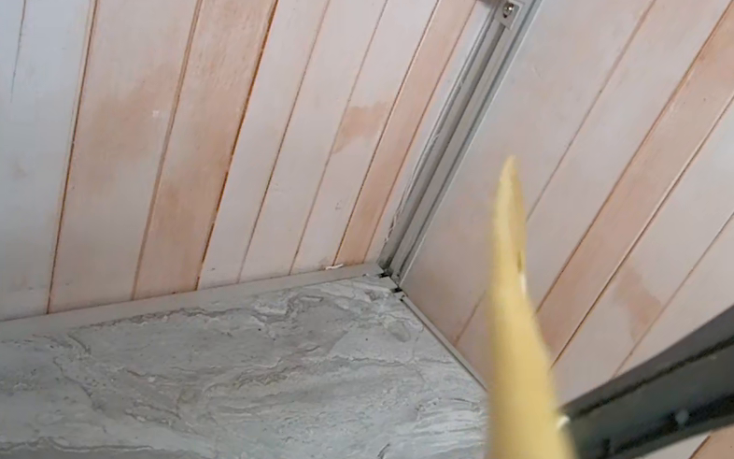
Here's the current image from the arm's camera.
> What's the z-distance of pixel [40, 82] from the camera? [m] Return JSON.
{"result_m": 0.505}
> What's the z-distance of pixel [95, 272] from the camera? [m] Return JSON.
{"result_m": 0.613}
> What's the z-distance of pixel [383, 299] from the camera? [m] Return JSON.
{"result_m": 0.776}
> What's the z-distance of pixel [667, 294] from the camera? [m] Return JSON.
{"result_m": 0.640}
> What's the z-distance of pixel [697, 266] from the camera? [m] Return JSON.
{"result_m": 0.617}
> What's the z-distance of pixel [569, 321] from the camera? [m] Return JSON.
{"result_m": 0.724}
